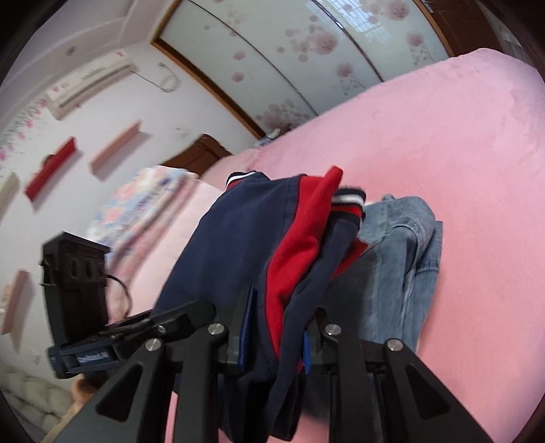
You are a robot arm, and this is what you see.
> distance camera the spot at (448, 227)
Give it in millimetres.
Roughly 222 mm.
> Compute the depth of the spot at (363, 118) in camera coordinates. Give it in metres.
Roughly 0.646 m.
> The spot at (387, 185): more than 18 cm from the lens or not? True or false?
True.
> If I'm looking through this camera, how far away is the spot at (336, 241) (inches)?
Roughly 3.9 in.
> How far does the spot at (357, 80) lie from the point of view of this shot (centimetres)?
Roughly 123.0 cm.
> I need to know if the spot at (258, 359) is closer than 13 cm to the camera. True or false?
True.
